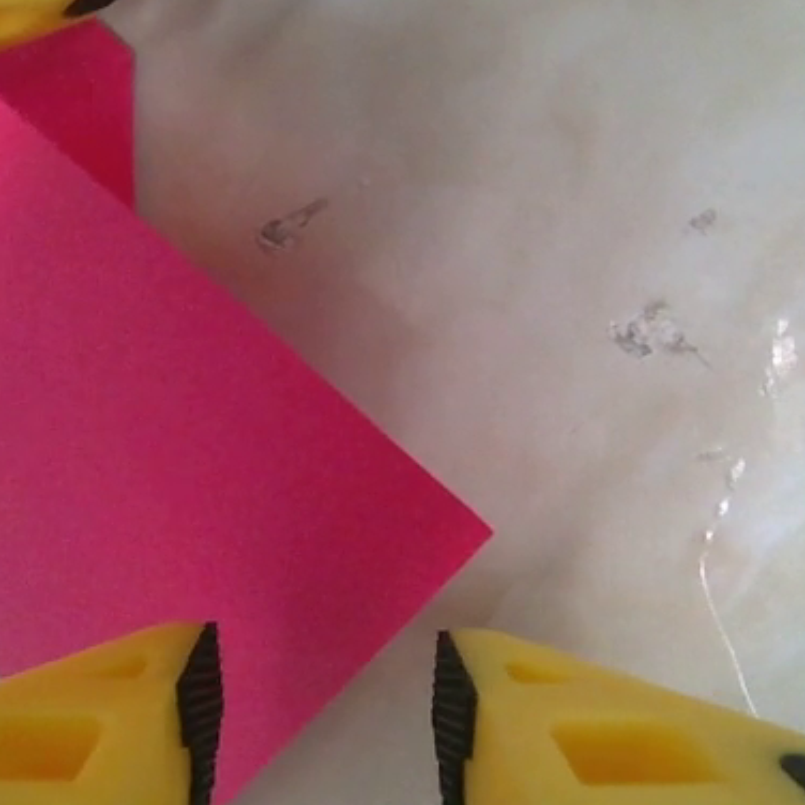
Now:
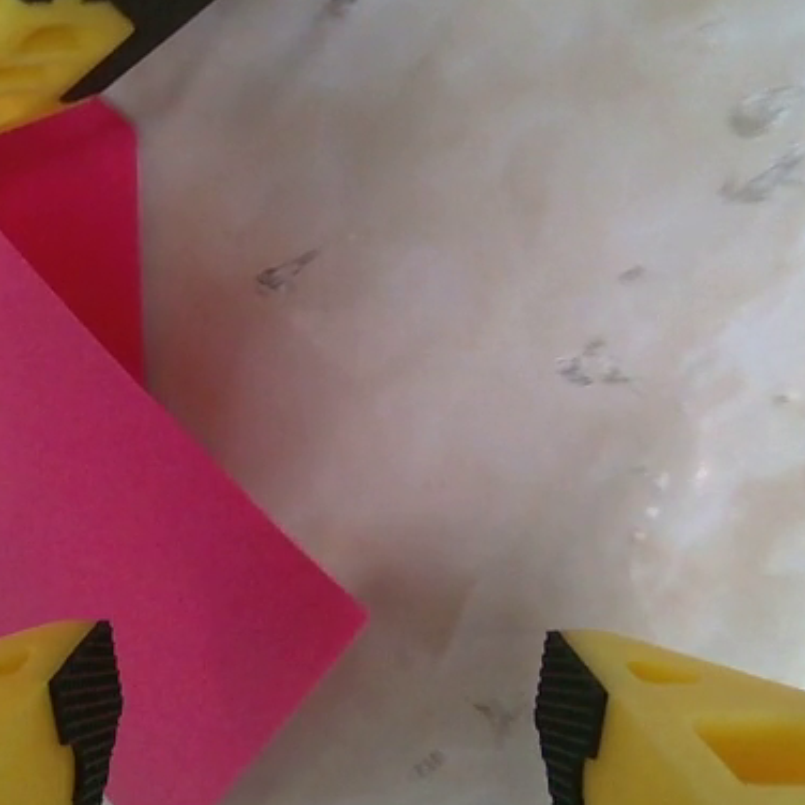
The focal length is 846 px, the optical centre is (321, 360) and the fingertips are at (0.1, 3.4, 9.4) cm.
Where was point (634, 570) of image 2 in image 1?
[703, 575]
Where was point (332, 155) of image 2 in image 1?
[346, 84]
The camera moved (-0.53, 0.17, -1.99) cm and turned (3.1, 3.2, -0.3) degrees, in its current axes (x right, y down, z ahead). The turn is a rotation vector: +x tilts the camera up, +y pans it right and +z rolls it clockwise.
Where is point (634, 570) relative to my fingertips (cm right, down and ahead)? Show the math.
Match in image 1: (703, 575)
Lens distortion: small
With the camera's turn undone = (703, 575) rotated by (-3.1, -3.2, 0.3) degrees = (652, 621)
Parallax in y = 621 - 570 = 51 px
Pixels from centre = 621 - 360 = 261 px
Depth = (focal length · move down - pixels from centre · move ahead) / parallax = (846 · 0.17 - 261 · (-1.99)) / 51 = (143.82 - (-519.39)) / 51 = 663.21 / 51 = 13.0 cm
Right of the camera = (x - centre x) · depth / focal length = (634 - 321) · 13.0 / 846 = 4.8 cm
Down from the camera = (y - centre y) · depth / focal length = (570 - 360) · 13.0 / 846 = 3.2 cm
Offset = (right, down, depth) - fingertips = (4.8, 3.2, 13.0) - (0.1, 3.4, 9.4) = (4.7, -0.2, 3.6) cm
If I closed now, would that point be between the fingertips? no
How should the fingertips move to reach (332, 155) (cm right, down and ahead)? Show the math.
Match in image 1: (346, 84)
Lens distortion: small
With the camera's turn undone = (346, 84) rotated by (-3.1, -3.2, 0.3) degrees = (300, 134)
Parallax in x = 300 - 332 = -32 px
Pixels from centre = 300 - 321 = -21 px
Depth = (focal length · move right - pixels from centre · move ahead) / parallax = (846 · (-0.53) - (-21) · (-1.99)) / (-32) = (-448.38 - 41.79) / (-32) = -490.17 / (-32) = 15.3 cm
Right of the camera = (x - centre x) · depth / focal length = (332 - 321) · 15.3 / 846 = 0.2 cm
Down from the camera = (y - centre y) · depth / focal length = (155 - 360) · 15.3 / 846 = -3.7 cm
Offset = (right, down, depth) - fingertips = (0.2, -3.7, 15.3) - (0.1, 3.4, 9.4) = (0.1, -7.1, 5.9) cm
If I closed now, would that point be between the fingertips? no
